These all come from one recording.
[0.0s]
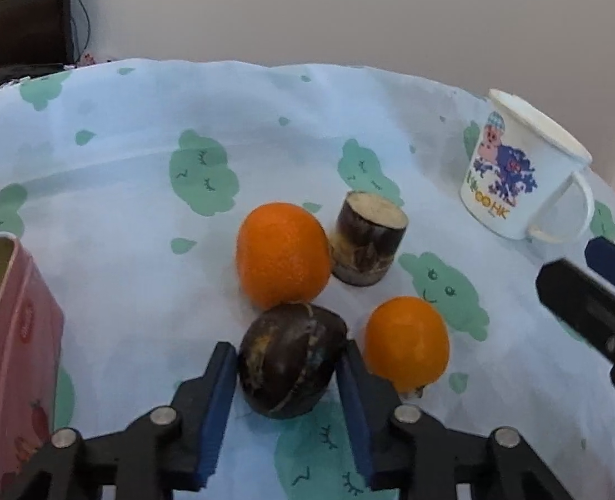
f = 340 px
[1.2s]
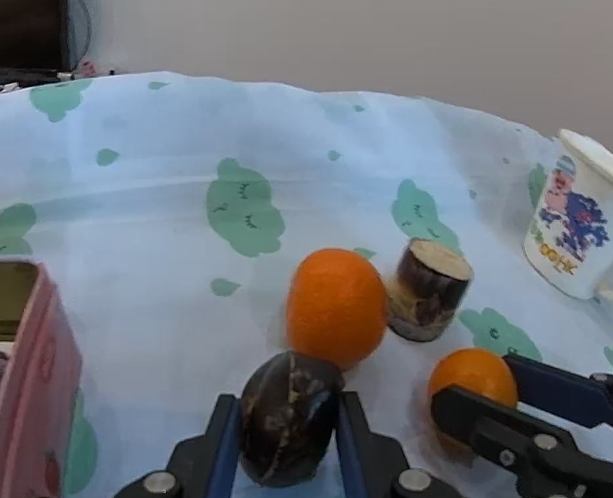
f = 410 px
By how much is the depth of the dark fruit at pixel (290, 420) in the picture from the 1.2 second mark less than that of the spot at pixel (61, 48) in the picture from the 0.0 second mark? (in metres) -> 0.910
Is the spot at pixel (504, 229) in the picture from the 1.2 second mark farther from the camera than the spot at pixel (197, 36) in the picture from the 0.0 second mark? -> No.
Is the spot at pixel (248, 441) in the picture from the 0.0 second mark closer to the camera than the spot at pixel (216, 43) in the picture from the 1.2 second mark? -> Yes.
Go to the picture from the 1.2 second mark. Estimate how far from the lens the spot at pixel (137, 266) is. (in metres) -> 0.186
